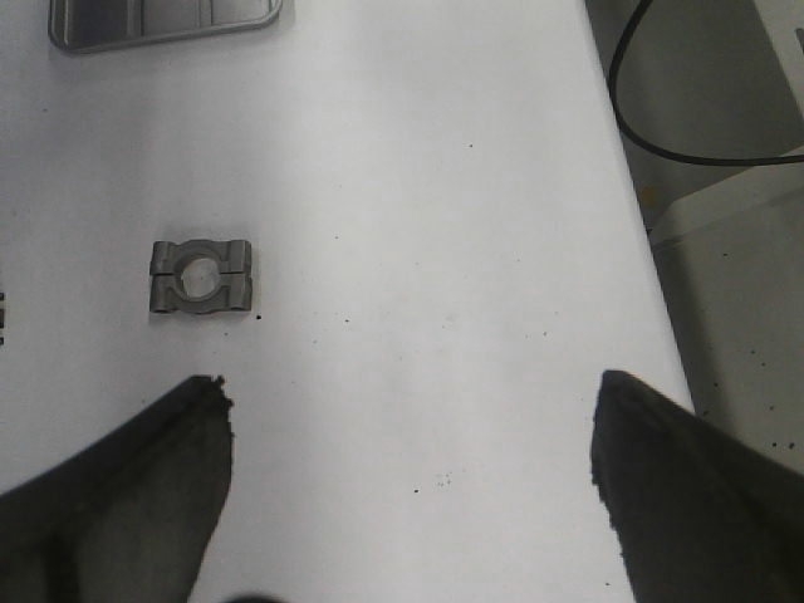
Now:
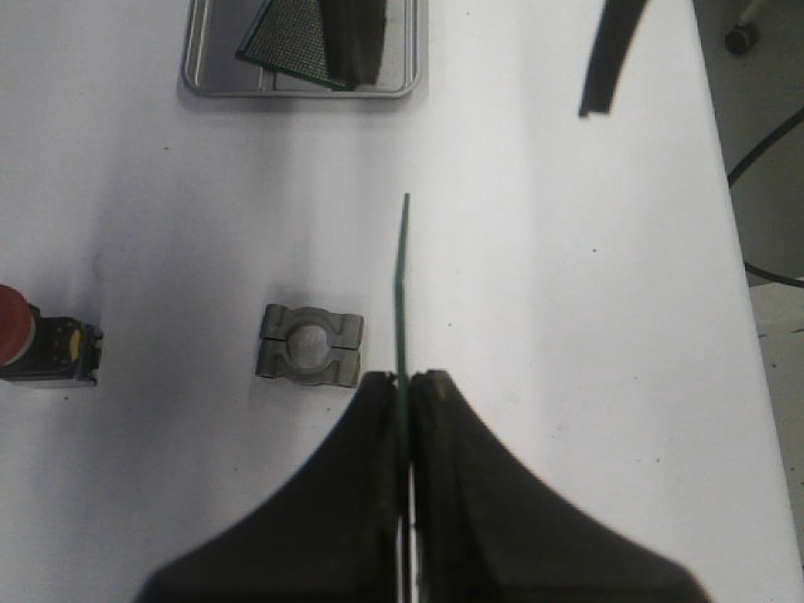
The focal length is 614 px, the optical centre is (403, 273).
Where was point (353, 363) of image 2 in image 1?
[242, 286]
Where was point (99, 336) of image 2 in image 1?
[2, 296]
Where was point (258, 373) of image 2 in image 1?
[152, 309]
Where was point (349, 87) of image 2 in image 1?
[216, 21]
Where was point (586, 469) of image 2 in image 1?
[476, 352]
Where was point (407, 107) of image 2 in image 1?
[275, 34]
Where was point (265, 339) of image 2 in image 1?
[155, 275]
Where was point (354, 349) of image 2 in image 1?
[242, 273]
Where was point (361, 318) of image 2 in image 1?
[246, 243]
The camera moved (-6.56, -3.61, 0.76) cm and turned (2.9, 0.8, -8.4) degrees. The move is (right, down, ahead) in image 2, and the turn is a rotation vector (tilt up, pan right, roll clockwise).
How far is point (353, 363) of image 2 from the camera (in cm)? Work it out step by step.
Same point in image 1: (242, 286)
Lens distortion: small
With the camera's turn undone = (242, 286) rotated by (-2.9, -0.8, 8.4) degrees = (230, 293)
Shift in x = 230 − 353 = -123 px
Pixels from centre = 230 − 403 = -173 px
Depth = (focal length × move right − pixels from centre × move ahead) / shift = (614 × (-6.56) − (-173) × 0.76) / (-123) = (-4027.84 − (-131.48)) / (-123) = -3896.36 / (-123) = 31.7 cm
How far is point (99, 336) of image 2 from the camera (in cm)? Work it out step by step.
Same point in image 1: (2, 296)
Lens distortion: small
With the camera's turn undone = (2, 296) rotated by (-2.9, -0.8, 8.4) degrees = (-12, 267)
Shift in x = -12 − 99 = -111 px
Pixels from centre = -12 − 403 = -415 px
Depth = (focal length × move right − pixels from centre × move ahead) / shift = (614 × (-6.56) − (-415) × 0.76) / (-111) = (-4027.84 − (-315.4)) / (-111) = -3712.44 / (-111) = 33.4 cm
